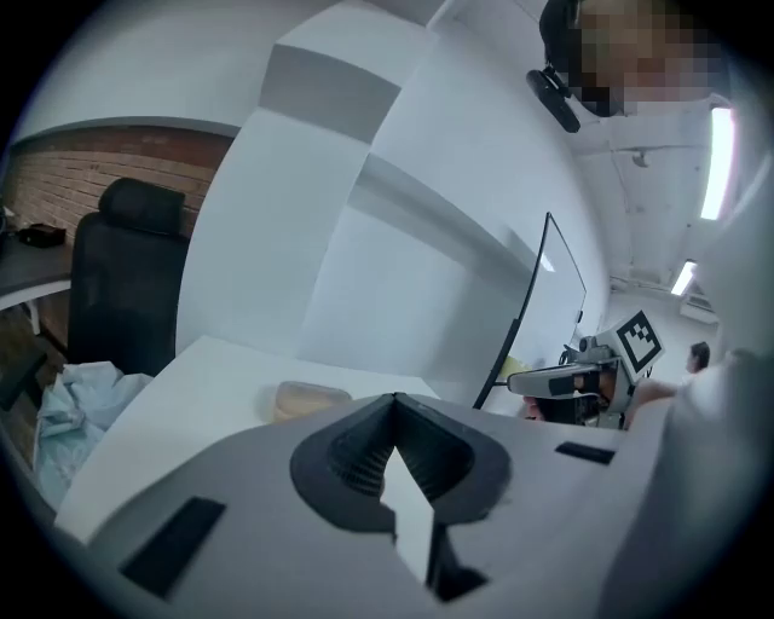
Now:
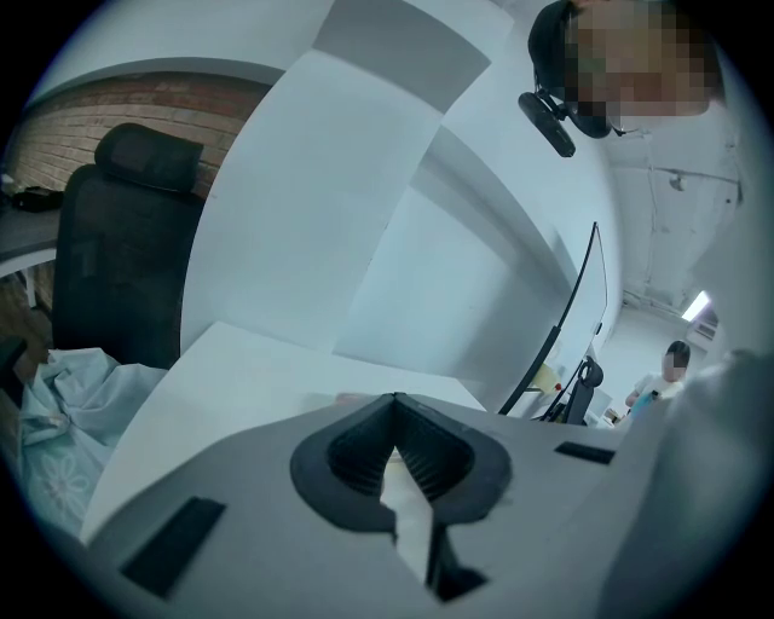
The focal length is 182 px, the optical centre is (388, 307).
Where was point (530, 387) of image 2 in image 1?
[498, 381]
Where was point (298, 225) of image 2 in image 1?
[257, 255]
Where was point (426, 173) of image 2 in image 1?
[366, 193]
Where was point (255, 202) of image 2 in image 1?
[224, 241]
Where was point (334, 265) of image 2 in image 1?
[287, 284]
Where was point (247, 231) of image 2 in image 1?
[220, 263]
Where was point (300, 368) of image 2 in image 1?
[265, 367]
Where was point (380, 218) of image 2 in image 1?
[320, 242]
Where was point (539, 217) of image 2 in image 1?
[485, 217]
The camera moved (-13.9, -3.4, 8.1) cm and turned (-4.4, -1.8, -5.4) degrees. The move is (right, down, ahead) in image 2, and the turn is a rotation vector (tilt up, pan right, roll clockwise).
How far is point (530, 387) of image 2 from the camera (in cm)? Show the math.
Same point in image 1: (498, 381)
Lens distortion: too large to triangulate
Depth by eye ≈ 66.7 cm
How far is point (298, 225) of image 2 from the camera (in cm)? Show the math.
Same point in image 1: (257, 255)
Lens distortion: too large to triangulate
Depth by eye ≈ 34.2 cm
